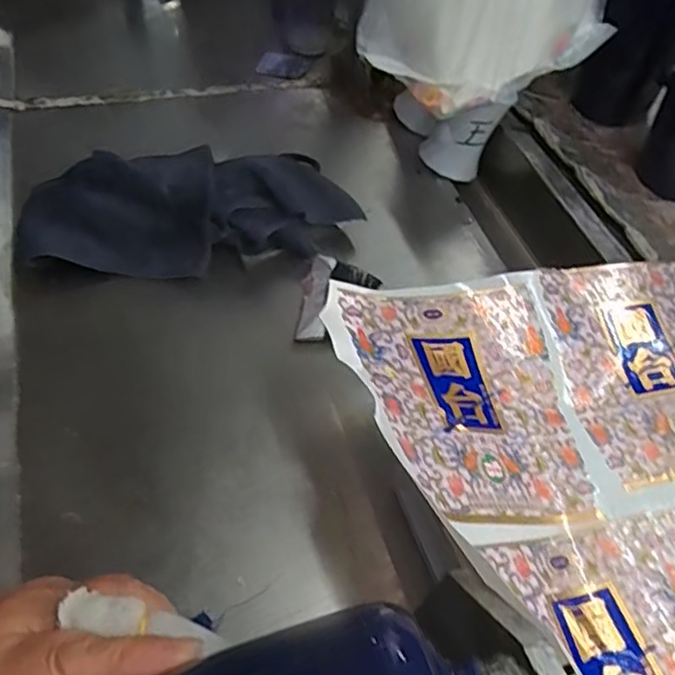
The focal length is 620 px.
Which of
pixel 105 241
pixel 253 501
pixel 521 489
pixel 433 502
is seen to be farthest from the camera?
pixel 105 241

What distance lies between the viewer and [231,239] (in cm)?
47.9

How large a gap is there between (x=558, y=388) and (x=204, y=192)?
0.957 ft

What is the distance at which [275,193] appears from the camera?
467 millimetres

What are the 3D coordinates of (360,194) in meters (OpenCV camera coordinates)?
(0.022, -0.137, 0.593)

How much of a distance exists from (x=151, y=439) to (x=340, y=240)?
0.746 ft

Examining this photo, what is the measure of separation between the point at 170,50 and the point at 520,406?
74.9 centimetres

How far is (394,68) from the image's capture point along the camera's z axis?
13.50 inches

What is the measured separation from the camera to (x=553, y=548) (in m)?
0.309

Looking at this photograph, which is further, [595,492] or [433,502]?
[595,492]

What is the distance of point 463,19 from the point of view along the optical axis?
0.335 m

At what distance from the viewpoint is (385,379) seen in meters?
0.325

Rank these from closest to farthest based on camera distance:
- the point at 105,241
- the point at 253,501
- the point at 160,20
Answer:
the point at 253,501, the point at 105,241, the point at 160,20

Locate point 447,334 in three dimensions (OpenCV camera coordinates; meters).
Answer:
(0.067, -0.002, 0.374)

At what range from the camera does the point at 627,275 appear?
1.381 feet

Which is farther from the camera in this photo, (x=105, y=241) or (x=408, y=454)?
(x=105, y=241)

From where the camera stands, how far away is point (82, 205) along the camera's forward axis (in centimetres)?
47.0

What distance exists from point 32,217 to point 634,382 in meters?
0.442

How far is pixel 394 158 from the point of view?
0.609m

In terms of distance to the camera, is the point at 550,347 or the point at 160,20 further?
the point at 160,20

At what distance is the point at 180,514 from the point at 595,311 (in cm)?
29.0

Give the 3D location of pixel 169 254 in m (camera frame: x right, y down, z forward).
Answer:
(-0.128, -0.063, 0.469)

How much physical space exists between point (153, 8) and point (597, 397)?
0.739 meters
